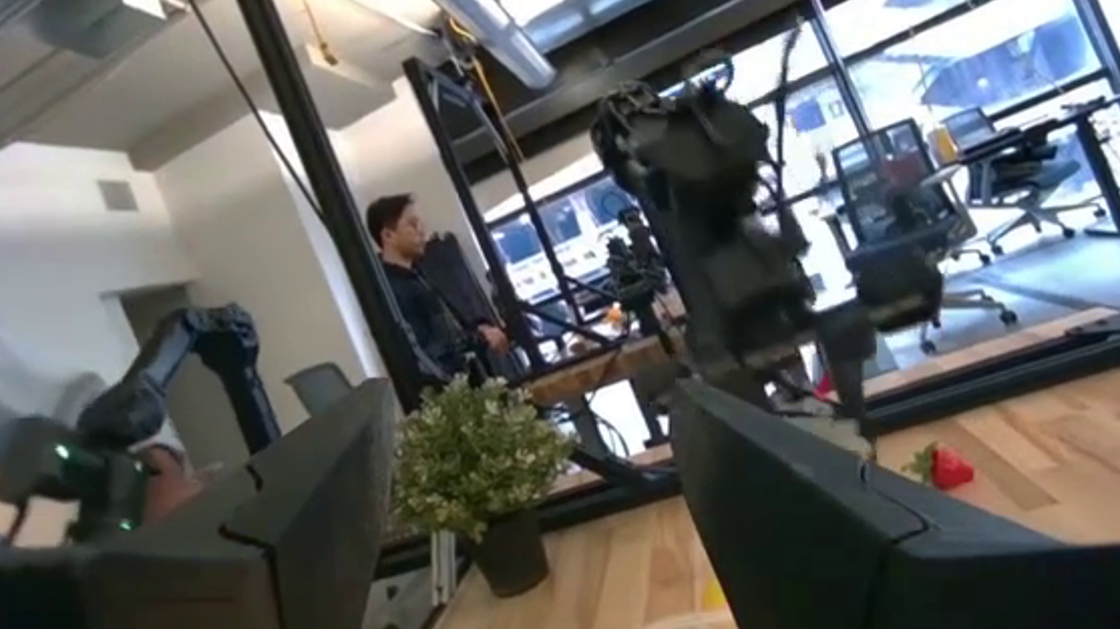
Would a hand coming straight in from the left edge of the frame pass the red toy strawberry @ column 940, row 467's horizontal position before reaching the leafy green plant's?
no
If a caption for this image read 'the leafy green plant is on the right, the red toy strawberry @ column 940, row 467 is on the left', would the caption contain an error?
yes
